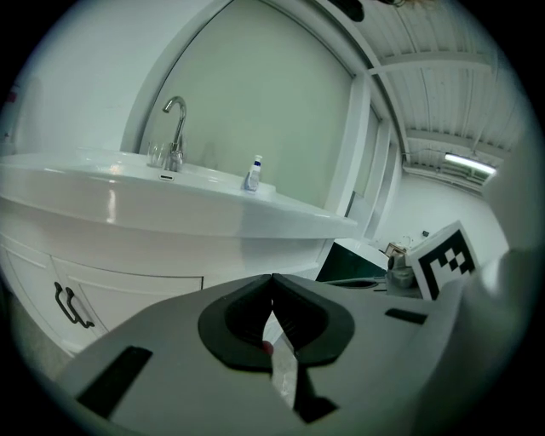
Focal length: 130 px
(1) From where this photo was taken, how far away is point (208, 167)?
Solution: 63.7 centimetres
(2) Check whether the distance from the camera to point (332, 190) exceeds 50 centimetres. Reply YES or NO.
Solution: YES
(3) How do point (306, 236) and point (381, 172) compare, which is closer to the camera?
Solution: Point (306, 236)
(4) How far do you reckon point (306, 236) is from point (208, 167)?
Solution: 65.6 centimetres
(5) Point (254, 216) or point (312, 180): which one is farther away from the camera?
Solution: Point (312, 180)
(6) Point (346, 192) — depth?
Solution: 112.7 centimetres
